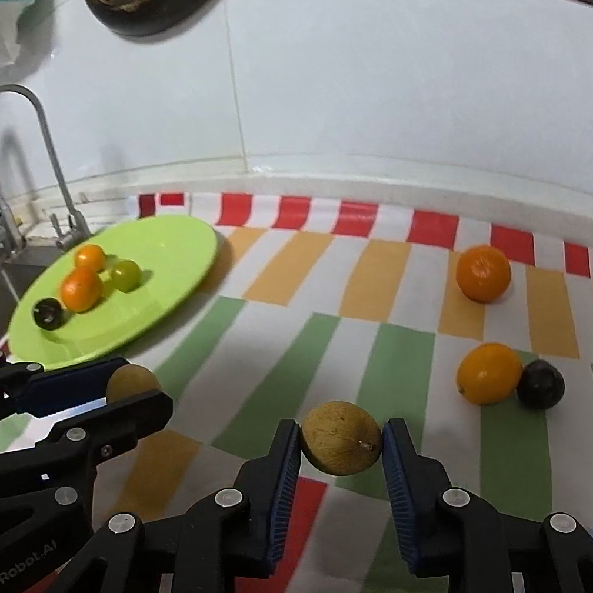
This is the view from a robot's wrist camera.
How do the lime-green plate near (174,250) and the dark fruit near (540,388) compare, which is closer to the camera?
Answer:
It looks like the dark fruit is nearer.
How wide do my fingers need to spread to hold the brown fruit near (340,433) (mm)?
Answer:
25 mm wide.
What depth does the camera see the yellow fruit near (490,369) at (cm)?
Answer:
Roughly 17.4 cm from the viewpoint.
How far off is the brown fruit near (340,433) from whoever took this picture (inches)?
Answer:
That's 4.3 in.
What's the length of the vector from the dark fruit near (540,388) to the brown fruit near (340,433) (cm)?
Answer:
It's about 12.3 cm.
